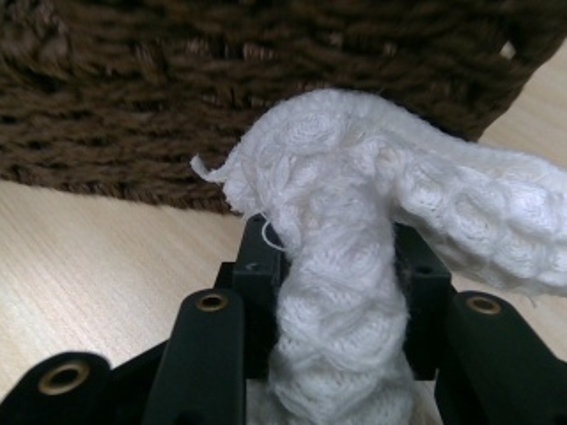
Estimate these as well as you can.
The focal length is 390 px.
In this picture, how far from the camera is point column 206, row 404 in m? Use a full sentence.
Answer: Point column 206, row 404 appears at a camera distance of 0.048 m.
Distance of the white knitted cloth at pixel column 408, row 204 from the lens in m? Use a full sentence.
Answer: The camera depth at the white knitted cloth at pixel column 408, row 204 is 0.081 m.
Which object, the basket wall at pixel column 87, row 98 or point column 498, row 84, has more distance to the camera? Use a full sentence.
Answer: Between the basket wall at pixel column 87, row 98 and point column 498, row 84, the greater distance from the camera belongs to the basket wall at pixel column 87, row 98.
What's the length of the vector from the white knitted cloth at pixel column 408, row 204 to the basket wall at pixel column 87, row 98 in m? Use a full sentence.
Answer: A straight line from the white knitted cloth at pixel column 408, row 204 to the basket wall at pixel column 87, row 98 would be 0.081 m long.
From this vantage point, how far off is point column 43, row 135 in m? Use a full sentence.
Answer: In camera coordinates, point column 43, row 135 has a depth of 0.113 m.
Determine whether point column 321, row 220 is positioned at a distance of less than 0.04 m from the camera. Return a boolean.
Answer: False
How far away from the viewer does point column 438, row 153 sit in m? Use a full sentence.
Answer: The photo places point column 438, row 153 at a depth of 0.079 m.
